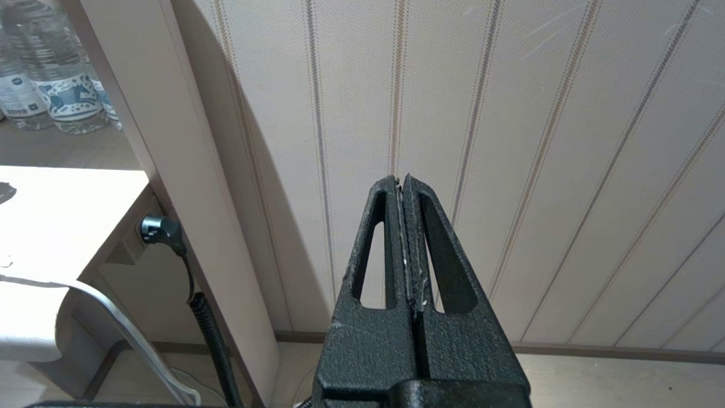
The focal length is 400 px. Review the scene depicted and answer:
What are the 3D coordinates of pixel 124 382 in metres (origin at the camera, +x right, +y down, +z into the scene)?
(-0.606, 0.454, 0.995)

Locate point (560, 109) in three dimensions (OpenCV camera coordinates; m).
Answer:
(0.277, -0.132, 0.545)

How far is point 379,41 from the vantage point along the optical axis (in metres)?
0.516

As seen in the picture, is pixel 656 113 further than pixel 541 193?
No

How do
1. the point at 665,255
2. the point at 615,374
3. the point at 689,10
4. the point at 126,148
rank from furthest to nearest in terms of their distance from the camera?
the point at 615,374, the point at 665,255, the point at 126,148, the point at 689,10

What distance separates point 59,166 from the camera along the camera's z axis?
0.516 metres

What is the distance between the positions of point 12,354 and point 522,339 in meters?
0.896

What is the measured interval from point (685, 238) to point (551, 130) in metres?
0.335

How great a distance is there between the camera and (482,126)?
576mm

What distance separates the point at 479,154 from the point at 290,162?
0.306 m

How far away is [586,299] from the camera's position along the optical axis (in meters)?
0.788

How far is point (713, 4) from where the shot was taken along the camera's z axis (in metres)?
0.445

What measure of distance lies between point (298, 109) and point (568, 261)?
558mm

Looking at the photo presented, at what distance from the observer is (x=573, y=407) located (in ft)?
3.033

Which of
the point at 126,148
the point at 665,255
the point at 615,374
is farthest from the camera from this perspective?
the point at 615,374

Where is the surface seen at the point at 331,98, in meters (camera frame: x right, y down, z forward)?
(-0.046, -0.155, 0.577)

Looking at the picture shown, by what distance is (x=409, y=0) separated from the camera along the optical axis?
48.0 cm

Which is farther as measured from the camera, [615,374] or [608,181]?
[615,374]

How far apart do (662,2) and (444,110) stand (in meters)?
0.277

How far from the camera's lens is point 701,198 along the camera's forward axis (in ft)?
1.980

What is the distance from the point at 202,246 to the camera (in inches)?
22.77

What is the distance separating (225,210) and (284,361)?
1.818 ft

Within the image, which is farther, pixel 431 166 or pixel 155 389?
pixel 155 389
